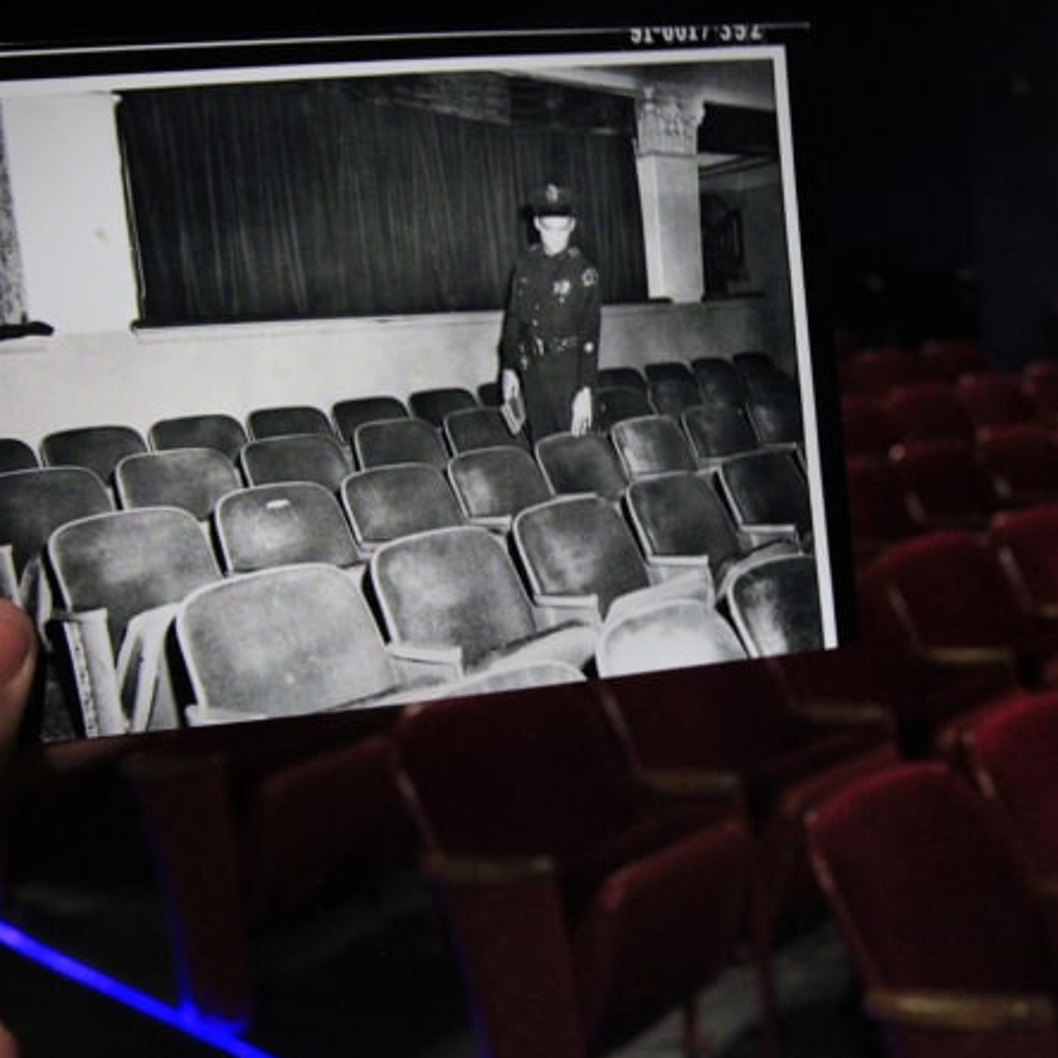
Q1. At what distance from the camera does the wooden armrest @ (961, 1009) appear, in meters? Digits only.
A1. 3.35

